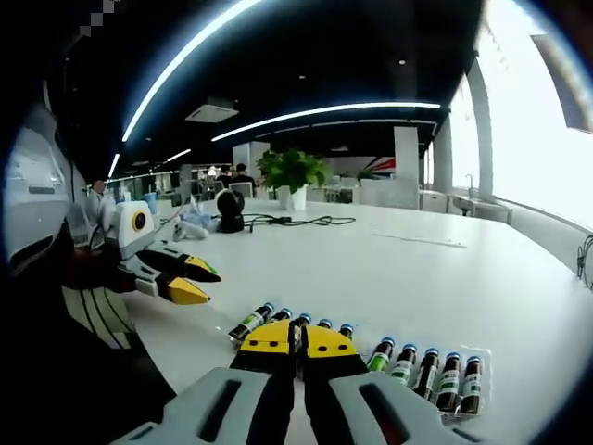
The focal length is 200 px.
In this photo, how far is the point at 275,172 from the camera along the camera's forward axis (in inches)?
34.85

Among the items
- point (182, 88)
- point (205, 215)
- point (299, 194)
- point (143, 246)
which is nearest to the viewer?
point (143, 246)

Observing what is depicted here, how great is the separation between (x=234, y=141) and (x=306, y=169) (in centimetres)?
603.7

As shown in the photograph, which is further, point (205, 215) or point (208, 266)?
point (205, 215)

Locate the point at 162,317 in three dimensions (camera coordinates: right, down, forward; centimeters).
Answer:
(-19.5, 12.3, 19.5)

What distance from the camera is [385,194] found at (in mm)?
1484

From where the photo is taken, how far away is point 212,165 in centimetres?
583.2

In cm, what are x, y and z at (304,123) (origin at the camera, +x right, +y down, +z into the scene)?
(-1.6, -299.4, 507.2)

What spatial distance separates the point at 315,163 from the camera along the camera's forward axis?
90.5cm

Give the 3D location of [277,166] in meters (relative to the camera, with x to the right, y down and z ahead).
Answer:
(-0.130, -0.292, 0.893)

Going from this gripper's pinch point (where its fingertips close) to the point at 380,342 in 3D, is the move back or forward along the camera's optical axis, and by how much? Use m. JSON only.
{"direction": "forward", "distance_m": 0.046}

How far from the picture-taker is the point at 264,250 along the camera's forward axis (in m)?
0.45

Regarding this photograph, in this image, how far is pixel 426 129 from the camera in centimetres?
437.2

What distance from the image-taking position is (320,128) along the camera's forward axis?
5487 millimetres

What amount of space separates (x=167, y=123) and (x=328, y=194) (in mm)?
4472

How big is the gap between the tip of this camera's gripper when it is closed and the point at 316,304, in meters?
0.13

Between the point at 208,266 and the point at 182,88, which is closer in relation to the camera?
the point at 208,266

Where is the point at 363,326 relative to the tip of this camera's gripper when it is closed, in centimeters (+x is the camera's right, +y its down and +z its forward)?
(5.8, 6.1, 7.4)

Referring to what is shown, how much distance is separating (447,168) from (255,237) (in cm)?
464.2

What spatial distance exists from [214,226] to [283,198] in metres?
0.46

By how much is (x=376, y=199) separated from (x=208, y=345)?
1.57 metres

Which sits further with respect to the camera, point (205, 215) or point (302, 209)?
point (302, 209)

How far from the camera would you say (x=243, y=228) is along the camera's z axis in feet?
2.11

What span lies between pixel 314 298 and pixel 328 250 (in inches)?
7.69

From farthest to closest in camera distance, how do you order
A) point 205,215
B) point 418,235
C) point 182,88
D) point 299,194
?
1. point 182,88
2. point 299,194
3. point 205,215
4. point 418,235

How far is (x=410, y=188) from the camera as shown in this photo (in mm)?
1377

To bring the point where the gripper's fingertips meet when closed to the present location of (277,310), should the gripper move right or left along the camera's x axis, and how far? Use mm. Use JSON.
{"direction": "left", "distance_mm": 48}
